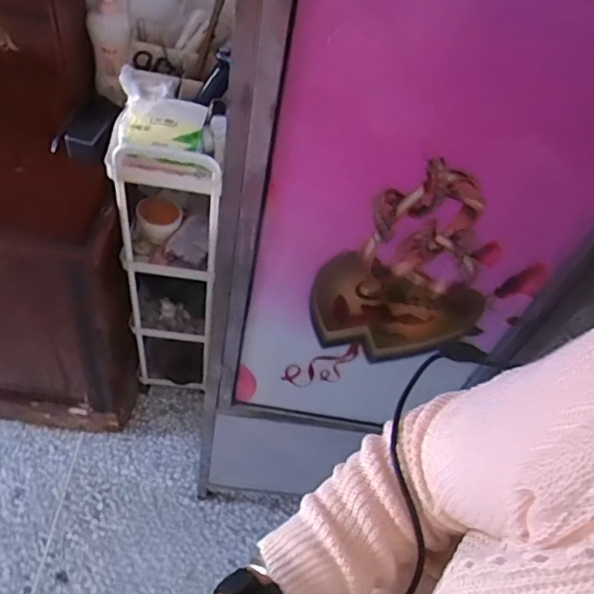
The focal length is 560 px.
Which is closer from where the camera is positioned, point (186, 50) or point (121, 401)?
point (186, 50)

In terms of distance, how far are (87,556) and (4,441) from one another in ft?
1.217

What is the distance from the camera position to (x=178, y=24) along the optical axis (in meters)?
0.983

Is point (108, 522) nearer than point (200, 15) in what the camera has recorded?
No

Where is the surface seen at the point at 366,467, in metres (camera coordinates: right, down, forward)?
(0.051, 0.124, 0.407)

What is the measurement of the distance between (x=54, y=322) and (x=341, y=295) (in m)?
0.755

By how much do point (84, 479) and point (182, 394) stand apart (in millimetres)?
320

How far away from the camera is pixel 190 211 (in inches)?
49.77

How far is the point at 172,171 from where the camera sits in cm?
94.4

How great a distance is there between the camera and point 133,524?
135.0 centimetres

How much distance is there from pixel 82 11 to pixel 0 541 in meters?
1.146

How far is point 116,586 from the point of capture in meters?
1.263

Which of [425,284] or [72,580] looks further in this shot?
[72,580]

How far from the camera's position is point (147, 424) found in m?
1.503

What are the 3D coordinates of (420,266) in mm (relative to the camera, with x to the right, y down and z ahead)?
(148, -36, 665)

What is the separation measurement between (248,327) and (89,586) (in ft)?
2.757

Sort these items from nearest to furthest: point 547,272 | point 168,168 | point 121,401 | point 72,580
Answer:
point 547,272, point 168,168, point 72,580, point 121,401

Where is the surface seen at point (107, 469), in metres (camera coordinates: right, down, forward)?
(-0.481, 0.439, 1.420)

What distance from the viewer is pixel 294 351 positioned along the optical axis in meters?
0.860

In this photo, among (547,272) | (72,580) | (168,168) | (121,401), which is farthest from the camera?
(121,401)

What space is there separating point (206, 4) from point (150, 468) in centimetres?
108.2

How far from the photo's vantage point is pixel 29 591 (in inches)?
48.40

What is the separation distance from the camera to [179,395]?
1538mm
